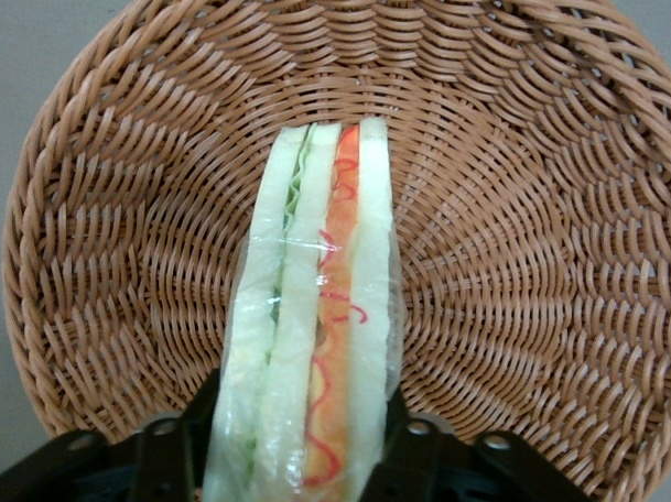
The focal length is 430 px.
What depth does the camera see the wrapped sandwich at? about 5.1 inches
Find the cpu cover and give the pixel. not in the image
